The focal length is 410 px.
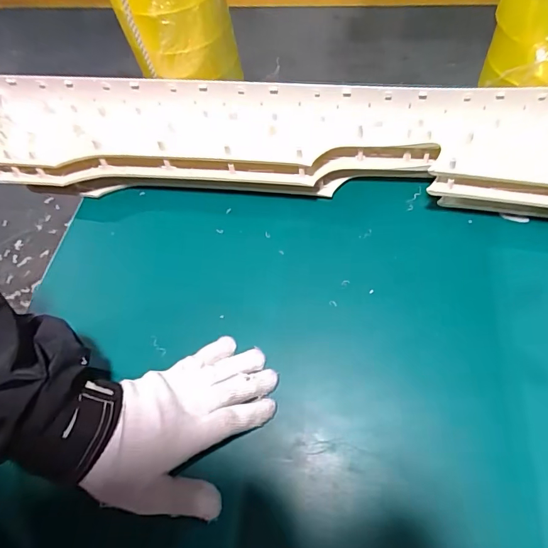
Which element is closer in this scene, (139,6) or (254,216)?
(139,6)

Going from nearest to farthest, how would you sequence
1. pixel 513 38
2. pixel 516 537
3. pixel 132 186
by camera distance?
1. pixel 516 537
2. pixel 513 38
3. pixel 132 186

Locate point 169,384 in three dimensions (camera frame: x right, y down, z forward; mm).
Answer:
(-99, 104, 428)

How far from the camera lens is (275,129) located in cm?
52.4

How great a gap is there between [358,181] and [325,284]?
0.512 feet

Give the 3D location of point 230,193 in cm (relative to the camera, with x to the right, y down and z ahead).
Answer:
(-5.7, -11.3, 56.5)

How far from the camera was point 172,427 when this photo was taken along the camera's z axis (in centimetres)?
39.5

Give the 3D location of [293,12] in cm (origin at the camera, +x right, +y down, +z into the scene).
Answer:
(10.8, -141.4, 210.4)

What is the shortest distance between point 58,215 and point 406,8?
6.028 ft

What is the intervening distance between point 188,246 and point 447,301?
1.074ft

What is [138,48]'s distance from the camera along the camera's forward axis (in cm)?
49.7

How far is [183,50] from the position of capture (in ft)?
1.60

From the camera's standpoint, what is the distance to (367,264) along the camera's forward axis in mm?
491

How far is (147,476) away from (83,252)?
11.87 inches

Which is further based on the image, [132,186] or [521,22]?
[132,186]

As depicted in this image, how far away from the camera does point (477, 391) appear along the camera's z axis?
1.401 feet

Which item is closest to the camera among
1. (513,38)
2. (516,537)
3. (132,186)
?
(516,537)

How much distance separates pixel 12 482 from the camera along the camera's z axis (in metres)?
0.45

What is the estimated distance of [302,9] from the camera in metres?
2.05

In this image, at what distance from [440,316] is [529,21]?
0.34 meters

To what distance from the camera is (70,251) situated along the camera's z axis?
565mm

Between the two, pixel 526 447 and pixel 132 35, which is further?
pixel 132 35

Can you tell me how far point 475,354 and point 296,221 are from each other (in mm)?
261
